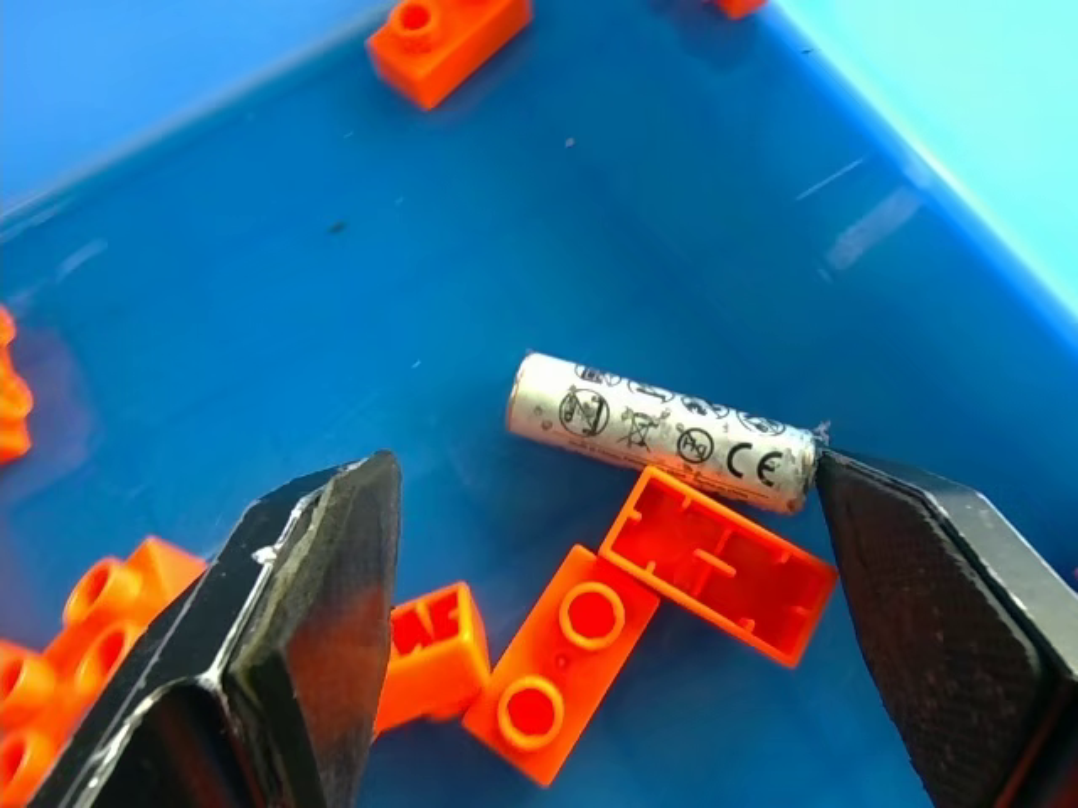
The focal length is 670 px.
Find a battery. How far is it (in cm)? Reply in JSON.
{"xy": [615, 419], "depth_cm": 10.4}
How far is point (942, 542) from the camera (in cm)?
6.8
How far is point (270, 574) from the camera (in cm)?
6.5
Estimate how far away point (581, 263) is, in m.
0.123
